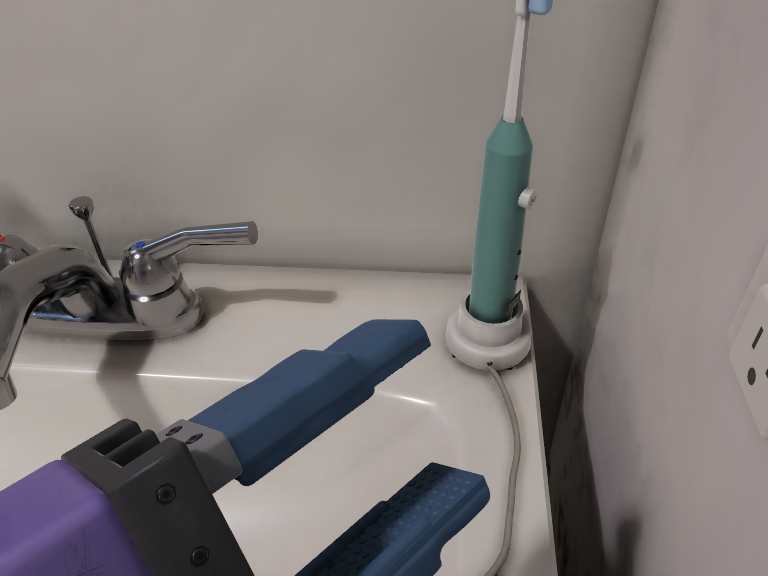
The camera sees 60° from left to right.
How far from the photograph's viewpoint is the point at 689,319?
1.023 ft

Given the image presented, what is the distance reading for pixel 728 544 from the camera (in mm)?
261

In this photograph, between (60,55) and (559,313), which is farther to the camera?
(559,313)

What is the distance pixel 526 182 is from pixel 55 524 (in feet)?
0.979

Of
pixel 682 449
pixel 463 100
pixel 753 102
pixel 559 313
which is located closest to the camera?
pixel 753 102

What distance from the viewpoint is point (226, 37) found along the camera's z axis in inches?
16.43

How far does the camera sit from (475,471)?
392 millimetres

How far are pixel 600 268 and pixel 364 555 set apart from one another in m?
0.343

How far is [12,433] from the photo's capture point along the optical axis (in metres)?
0.491

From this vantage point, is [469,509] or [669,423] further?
[669,423]

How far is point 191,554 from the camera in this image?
15.4cm

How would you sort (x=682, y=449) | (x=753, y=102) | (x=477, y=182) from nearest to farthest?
(x=753, y=102)
(x=682, y=449)
(x=477, y=182)

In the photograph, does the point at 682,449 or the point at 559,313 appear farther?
the point at 559,313

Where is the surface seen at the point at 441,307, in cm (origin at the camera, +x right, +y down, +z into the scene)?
(4.4, 1.5, 49.9)

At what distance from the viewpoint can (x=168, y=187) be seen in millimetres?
498

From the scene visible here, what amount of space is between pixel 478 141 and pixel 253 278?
8.24 inches

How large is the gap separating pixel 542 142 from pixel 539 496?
0.229 metres

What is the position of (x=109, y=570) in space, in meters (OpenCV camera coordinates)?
(-0.059, 0.061, 0.142)

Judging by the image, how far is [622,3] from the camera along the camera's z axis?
1.253 feet

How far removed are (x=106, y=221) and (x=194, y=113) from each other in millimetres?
133

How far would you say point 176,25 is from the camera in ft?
1.362

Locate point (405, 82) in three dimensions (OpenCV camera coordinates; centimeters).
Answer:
(1.4, -13.3, 42.6)

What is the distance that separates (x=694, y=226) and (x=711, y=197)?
22 mm
